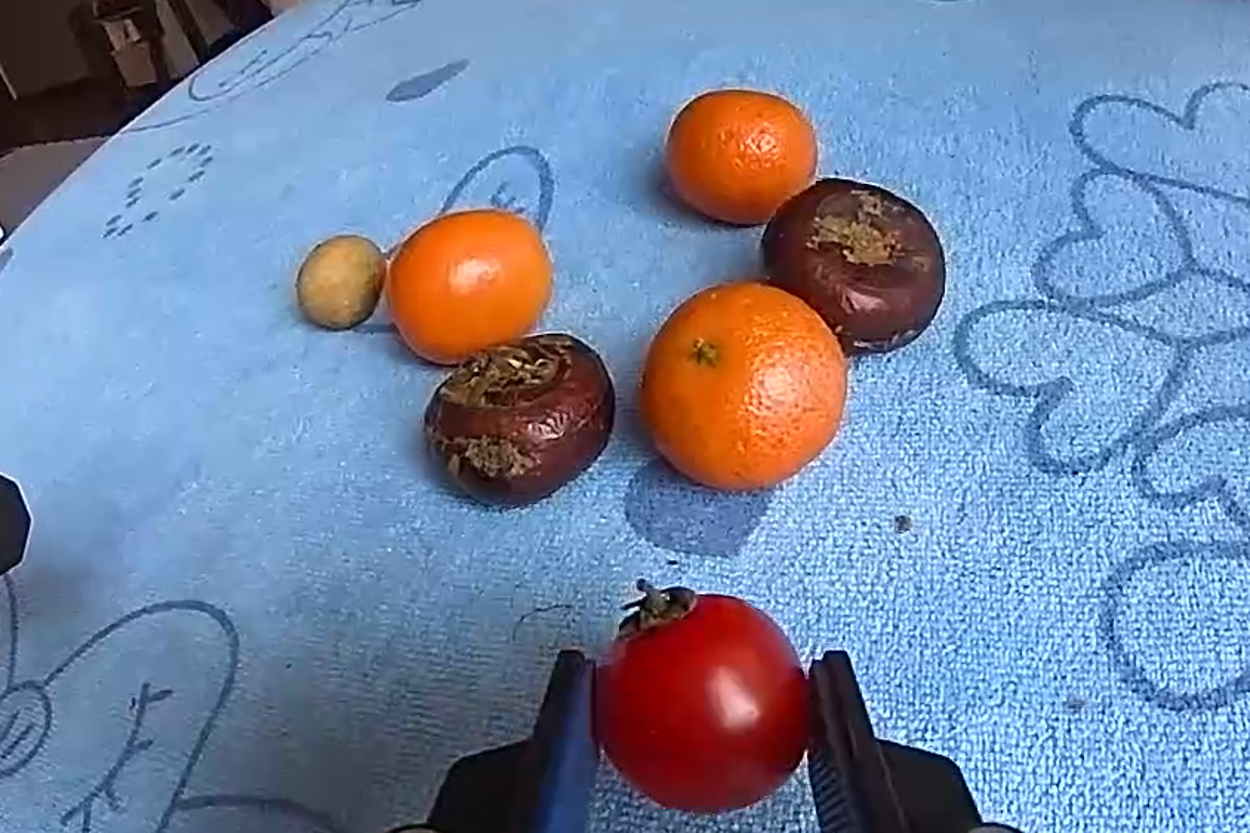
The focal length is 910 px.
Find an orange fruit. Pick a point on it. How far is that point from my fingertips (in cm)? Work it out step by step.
Where the fingertips would meet: at (701, 702), depth ≈ 12.9 cm
Orange fruit: at (742, 381), depth ≈ 16.3 cm
Forward = object depth − fingertip depth = 16.3 − 12.9 = 3.4 cm
Right of the fingertips ≈ 0.8 cm
Down from the fingertips ≈ -4.9 cm
Total distance = √(forward² + right² + down²) = √(3.4² + 0.8² + (-4.9)²) = 6.0 cm
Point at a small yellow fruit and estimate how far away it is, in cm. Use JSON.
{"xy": [338, 280], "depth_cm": 23.5}
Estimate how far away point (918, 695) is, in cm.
14.4
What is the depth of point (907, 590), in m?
0.158
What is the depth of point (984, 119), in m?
0.247
